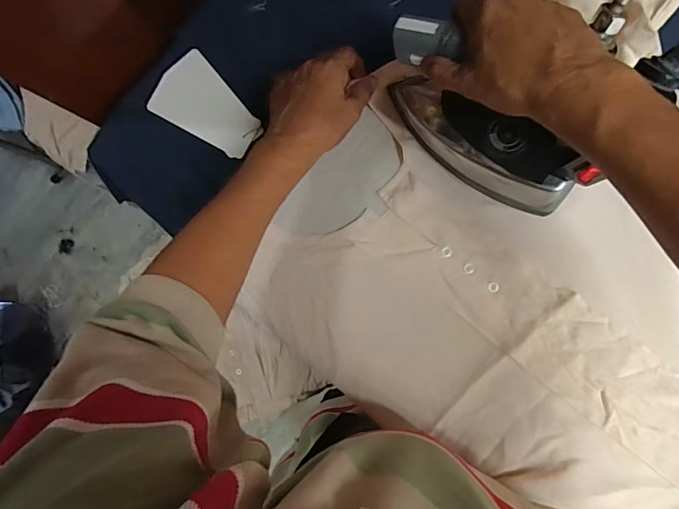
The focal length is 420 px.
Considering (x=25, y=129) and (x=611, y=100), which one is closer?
(x=611, y=100)

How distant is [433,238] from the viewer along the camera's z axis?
39.4cm

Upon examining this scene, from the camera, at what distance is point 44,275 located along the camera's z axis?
4.648 ft

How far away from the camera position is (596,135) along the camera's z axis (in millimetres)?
215

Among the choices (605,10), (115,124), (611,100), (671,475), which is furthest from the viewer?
(115,124)

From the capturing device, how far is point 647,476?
349 millimetres

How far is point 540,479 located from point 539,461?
0.052ft

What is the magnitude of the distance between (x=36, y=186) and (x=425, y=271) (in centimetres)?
169.2

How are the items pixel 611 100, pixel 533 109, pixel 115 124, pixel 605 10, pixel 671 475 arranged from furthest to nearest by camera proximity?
pixel 115 124
pixel 671 475
pixel 605 10
pixel 533 109
pixel 611 100

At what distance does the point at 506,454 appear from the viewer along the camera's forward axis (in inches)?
14.49

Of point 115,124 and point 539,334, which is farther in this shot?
point 115,124

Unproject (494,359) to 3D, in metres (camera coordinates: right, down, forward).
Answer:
(0.143, 0.096, 0.374)

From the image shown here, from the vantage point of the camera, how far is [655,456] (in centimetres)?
34.9

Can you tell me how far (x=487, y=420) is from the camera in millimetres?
374

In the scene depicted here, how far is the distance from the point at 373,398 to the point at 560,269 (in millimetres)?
211

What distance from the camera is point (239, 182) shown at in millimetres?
332

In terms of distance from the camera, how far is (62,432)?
190 mm

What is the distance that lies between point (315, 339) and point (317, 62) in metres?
0.25

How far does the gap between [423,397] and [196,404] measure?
22.2 cm

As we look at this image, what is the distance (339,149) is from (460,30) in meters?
0.17

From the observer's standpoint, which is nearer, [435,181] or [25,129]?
[435,181]

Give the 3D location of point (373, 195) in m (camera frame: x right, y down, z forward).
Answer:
(0.035, -0.058, 0.410)

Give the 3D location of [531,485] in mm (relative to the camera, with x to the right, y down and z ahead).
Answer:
(172, 207, 363)
